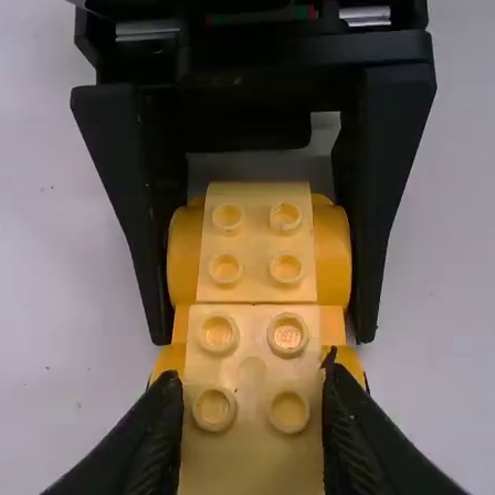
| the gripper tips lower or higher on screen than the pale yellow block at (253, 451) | higher |
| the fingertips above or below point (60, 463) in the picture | above |
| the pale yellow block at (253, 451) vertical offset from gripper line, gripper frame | down 1.1 cm |
